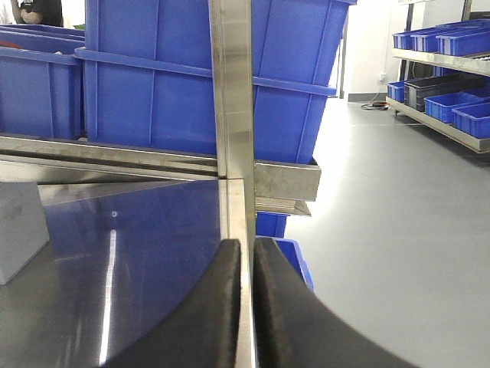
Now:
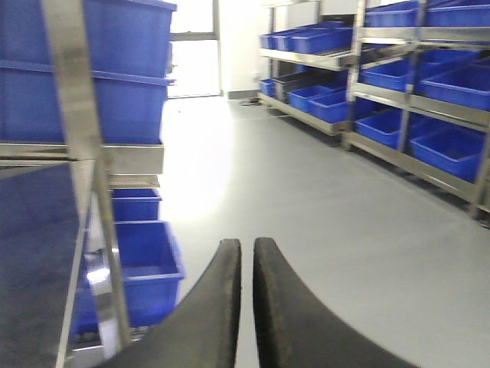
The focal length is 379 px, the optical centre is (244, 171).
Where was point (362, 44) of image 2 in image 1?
out of view
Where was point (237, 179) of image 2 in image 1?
[360, 192]
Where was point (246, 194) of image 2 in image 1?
[370, 211]
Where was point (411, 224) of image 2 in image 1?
out of view
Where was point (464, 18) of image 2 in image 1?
out of view
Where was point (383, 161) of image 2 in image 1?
out of view
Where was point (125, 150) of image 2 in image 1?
[274, 169]
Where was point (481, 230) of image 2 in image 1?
out of view
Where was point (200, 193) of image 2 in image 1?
[318, 204]
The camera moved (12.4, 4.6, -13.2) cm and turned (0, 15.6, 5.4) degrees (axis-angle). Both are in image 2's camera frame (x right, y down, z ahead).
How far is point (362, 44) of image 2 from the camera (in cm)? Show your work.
In image 1: out of view, so can't triangulate
Depth: about 301.0 cm
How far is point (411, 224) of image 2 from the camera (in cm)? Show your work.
In image 1: out of view, so can't triangulate
Depth: about 210.7 cm
